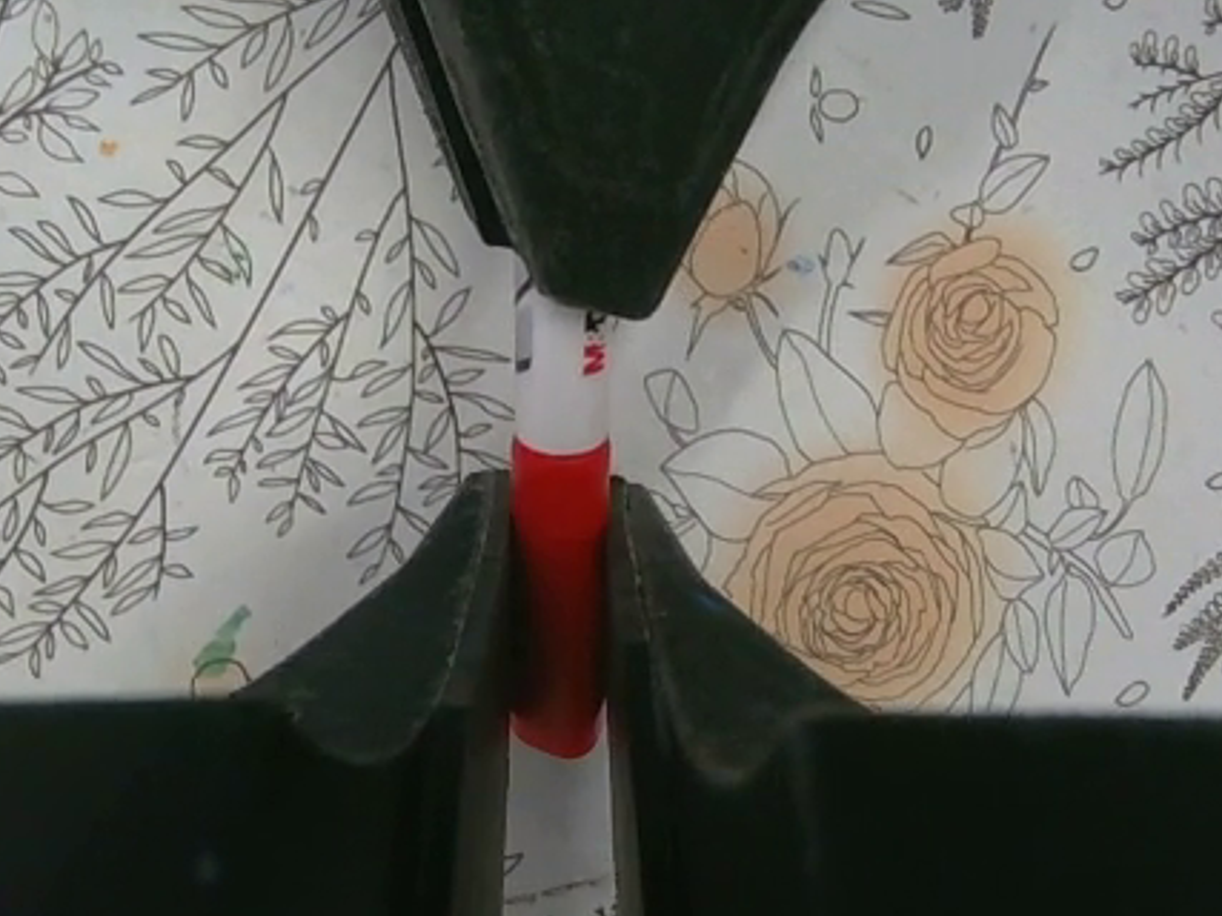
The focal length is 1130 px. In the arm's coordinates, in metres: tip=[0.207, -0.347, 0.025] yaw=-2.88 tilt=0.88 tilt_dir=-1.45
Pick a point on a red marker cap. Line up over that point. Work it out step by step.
Red marker cap: pixel (559, 616)
Going straight down, the gripper lands at: (562, 503)
Offset right in the picture ≈ -0.004 m
Offset up in the picture ≈ -0.009 m
Picture right, in the arm's axes = (cos(yaw), sin(yaw)) = (cos(-2.88), sin(-2.88)) = (-0.966, -0.259)
Picture up, in the arm's axes = (-sin(yaw), cos(yaw)) = (0.259, -0.966)
Move = offset right · picture right + offset up · picture up = -0.004 · (-0.966, -0.259) + (-0.009) · (0.259, -0.966) = (0.002, 0.010) m
New position = tip + move = (0.207, -0.347) + (0.002, 0.010) = (0.209, -0.337) m
Distance to move = √(0.002² + 0.010²) = 0.010 m
Lined up before the move (within 0.02 m)? 0.010 < 0.02, so yes
